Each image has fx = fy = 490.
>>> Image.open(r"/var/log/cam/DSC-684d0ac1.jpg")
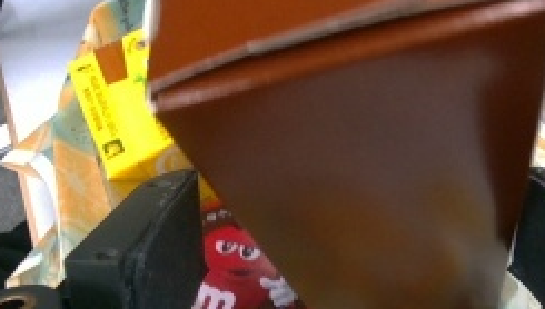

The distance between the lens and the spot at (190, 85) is 6.4 cm.
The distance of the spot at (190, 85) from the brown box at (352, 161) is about 2.3 cm.
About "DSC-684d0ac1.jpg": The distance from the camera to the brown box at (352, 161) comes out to 6.2 cm.
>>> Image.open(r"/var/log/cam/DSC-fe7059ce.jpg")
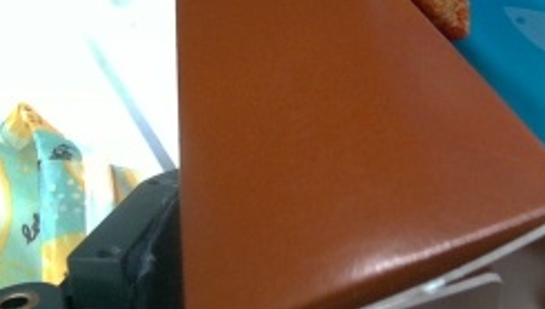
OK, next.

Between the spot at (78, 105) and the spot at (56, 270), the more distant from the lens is the spot at (78, 105).
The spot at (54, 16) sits 27.8 cm from the camera.
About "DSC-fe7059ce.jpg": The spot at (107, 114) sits 22.5 cm from the camera.
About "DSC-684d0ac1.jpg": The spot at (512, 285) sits 12.9 cm from the camera.
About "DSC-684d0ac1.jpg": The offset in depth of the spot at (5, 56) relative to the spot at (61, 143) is 17.2 cm.
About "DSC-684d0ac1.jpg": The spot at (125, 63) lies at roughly 18.9 cm from the camera.
